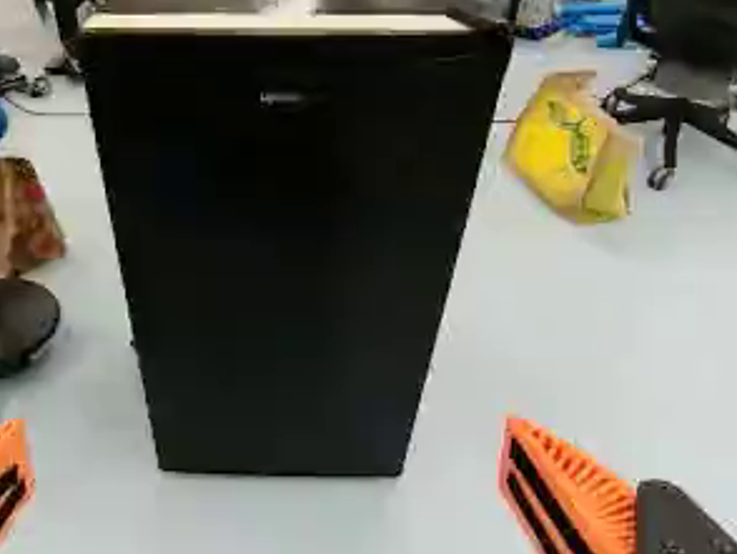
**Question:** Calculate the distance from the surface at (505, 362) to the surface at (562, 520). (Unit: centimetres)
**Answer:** 125.1 cm

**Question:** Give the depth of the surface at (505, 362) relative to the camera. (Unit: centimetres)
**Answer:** Around 137.1 cm.

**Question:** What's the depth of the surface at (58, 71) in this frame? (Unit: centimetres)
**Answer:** 253.2 cm, roughly.

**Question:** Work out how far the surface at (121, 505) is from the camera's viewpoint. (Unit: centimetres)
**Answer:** It's 97.8 cm away.

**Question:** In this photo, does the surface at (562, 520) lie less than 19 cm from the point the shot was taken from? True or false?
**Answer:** True

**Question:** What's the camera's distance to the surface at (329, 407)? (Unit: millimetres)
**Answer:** 964 mm from the camera.

